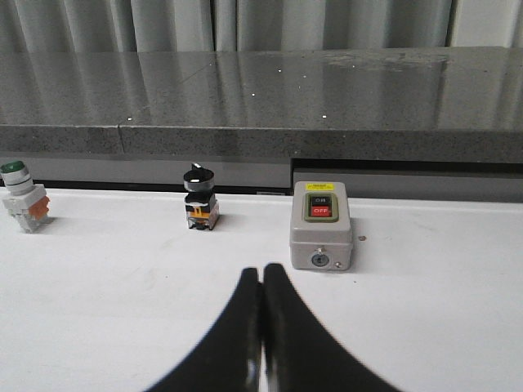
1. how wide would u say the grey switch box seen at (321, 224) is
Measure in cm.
Around 5.7 cm
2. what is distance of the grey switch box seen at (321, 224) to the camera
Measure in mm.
Around 381 mm
